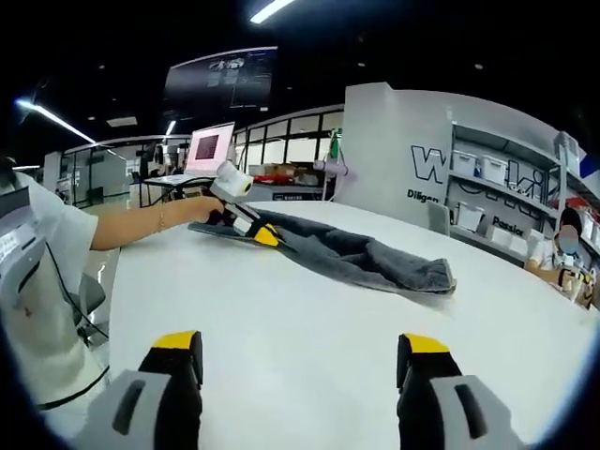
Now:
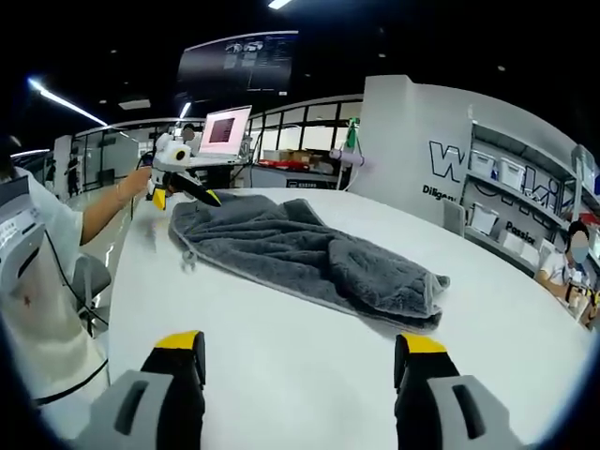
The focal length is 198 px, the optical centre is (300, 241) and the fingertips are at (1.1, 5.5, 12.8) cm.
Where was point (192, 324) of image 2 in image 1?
[191, 325]
